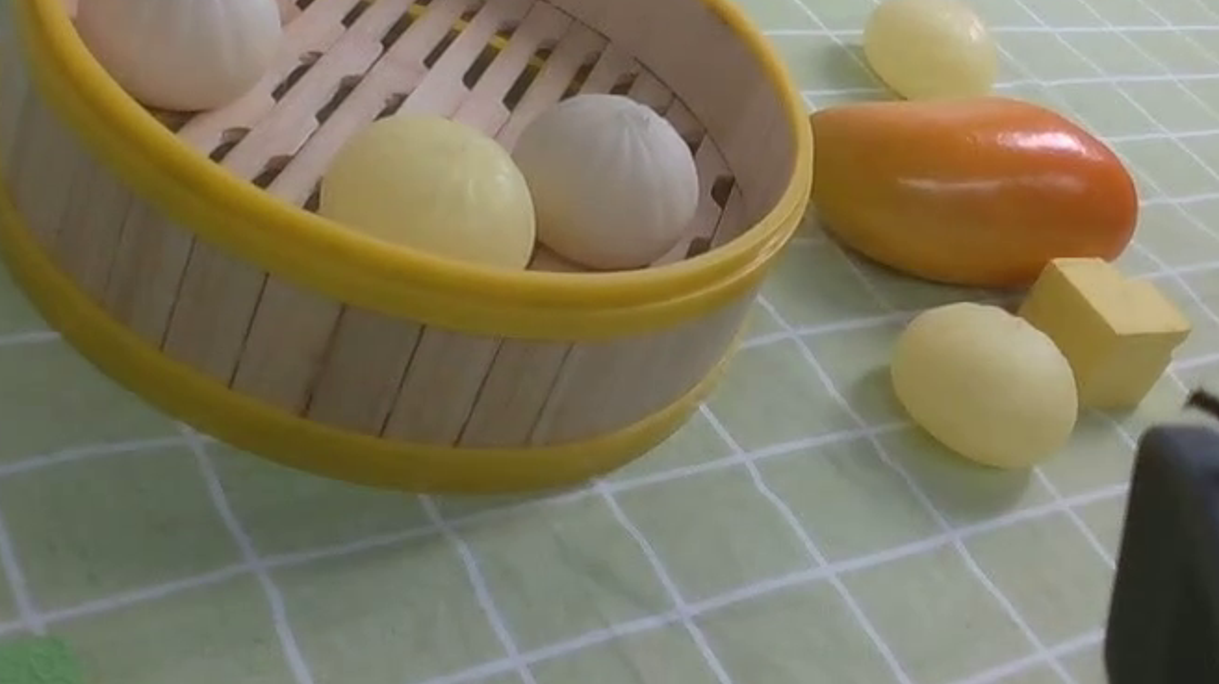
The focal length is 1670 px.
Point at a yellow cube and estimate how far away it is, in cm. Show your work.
Location: (1112, 325)
Opposite edges: (1036, 284), (1157, 375)
Span in the image = sqrt((1157 - 1036)**2 + (375 - 284)**2) = 151 px
True span ~ 4.8 cm
Depth = focal length * true span / span in the image = 1670 * 4.8 / 151 = 53.1 cm
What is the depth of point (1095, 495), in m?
0.493
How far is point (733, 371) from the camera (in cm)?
47.9
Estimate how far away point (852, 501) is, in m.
0.452
